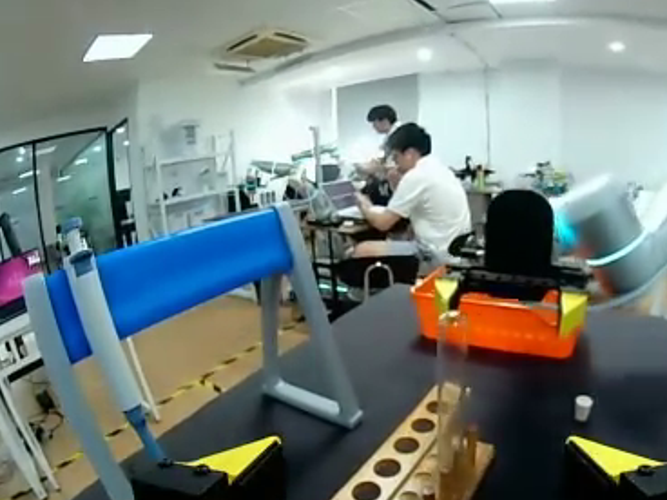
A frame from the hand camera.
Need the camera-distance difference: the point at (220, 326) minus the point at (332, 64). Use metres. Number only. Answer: -1.84
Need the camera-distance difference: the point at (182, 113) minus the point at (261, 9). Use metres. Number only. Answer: 1.63
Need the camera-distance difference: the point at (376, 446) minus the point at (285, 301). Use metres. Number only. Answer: -2.90
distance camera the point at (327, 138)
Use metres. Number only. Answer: 6.65
